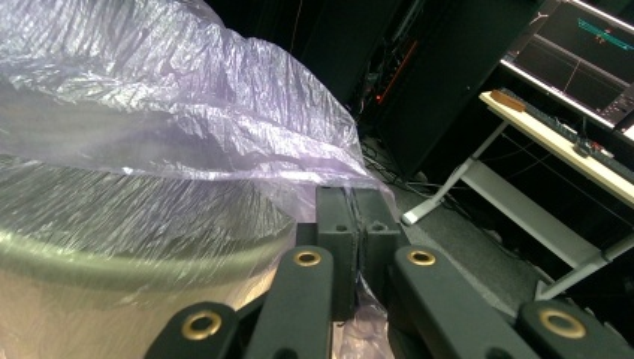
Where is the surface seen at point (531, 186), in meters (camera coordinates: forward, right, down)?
(1.777, 1.184, 0.036)

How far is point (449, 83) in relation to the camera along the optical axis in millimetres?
1601

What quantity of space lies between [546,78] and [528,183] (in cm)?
57.0

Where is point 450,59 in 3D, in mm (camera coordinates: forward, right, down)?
(1624, 675, -605)

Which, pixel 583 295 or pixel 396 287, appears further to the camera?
pixel 583 295

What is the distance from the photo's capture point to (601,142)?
1.460 meters

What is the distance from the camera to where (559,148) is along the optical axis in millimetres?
1239

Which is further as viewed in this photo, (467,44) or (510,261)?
(510,261)

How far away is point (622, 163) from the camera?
1.444 metres

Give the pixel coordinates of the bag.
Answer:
(172, 112)

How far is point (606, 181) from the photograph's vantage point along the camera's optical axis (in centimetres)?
118.2

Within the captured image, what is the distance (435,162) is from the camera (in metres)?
1.954

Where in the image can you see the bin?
(112, 253)

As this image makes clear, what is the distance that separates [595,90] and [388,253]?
1.865 meters

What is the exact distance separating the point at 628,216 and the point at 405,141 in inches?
43.99

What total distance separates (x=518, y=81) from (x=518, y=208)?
2.191 ft

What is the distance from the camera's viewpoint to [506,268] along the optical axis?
71.20 inches

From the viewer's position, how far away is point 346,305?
8.0cm

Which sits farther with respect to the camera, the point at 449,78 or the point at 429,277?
the point at 449,78
